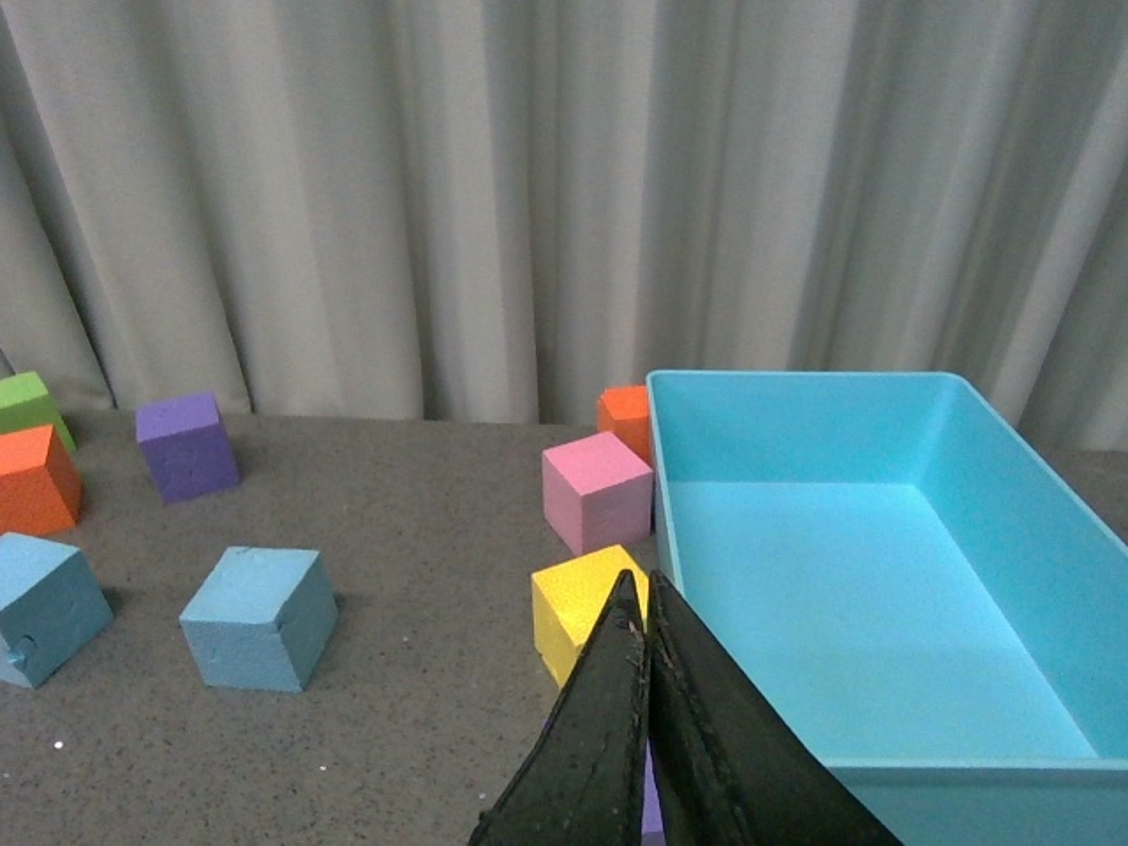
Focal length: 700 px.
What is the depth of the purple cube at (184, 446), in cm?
58.1
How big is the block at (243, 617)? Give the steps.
Real size ~ 9.1 cm
Endpoints: (182, 615), (335, 622)
Size in pixels = sqrt((335 - 182)**2 + (622 - 615)**2) = 153 px
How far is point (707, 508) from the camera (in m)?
0.557
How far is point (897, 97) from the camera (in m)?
0.567
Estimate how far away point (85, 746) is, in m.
0.382
